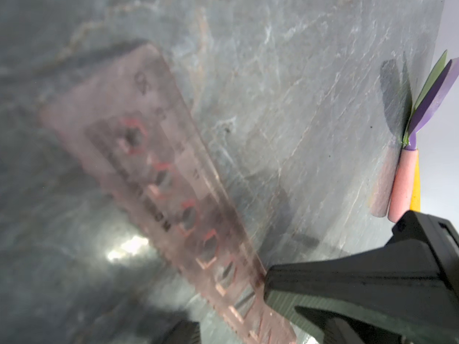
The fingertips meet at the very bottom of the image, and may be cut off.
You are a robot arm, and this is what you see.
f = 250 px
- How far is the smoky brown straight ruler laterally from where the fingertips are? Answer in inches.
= left by 1.3
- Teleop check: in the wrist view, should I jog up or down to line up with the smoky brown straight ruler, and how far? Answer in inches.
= up by 2.9
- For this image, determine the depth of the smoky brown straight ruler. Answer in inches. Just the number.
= 2.3
